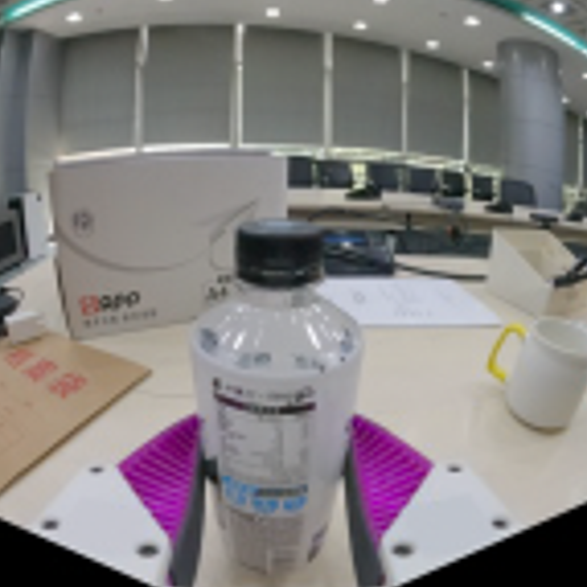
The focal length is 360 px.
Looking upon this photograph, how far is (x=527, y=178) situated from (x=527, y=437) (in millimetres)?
4806

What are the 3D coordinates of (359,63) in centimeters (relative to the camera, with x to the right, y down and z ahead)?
(105.7, -351.8, 463.7)

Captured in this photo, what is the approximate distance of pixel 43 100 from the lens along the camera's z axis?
3.288 m

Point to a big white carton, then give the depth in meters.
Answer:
(153, 244), 0.415 meters

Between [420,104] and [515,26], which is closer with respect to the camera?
[515,26]

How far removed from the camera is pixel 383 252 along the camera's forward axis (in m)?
0.711

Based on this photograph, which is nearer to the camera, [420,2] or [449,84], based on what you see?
[420,2]

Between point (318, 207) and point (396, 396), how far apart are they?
1.531 meters

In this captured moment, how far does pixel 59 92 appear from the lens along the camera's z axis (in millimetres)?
3651

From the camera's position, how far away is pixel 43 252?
11.399ft

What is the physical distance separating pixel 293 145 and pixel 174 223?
16.256 ft

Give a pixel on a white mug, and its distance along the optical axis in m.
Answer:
(548, 367), 0.253 m

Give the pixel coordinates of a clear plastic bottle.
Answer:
(264, 396)

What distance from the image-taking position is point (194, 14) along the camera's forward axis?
11.461ft

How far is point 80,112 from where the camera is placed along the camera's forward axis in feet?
12.866

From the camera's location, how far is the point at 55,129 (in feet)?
12.329

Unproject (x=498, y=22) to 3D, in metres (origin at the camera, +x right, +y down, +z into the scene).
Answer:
(2.599, -3.262, 2.810)

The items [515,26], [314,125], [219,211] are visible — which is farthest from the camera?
[314,125]

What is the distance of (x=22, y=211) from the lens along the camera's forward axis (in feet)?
9.868

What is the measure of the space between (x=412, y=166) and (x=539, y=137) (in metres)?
2.234

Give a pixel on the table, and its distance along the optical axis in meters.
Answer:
(433, 375), 0.372 meters
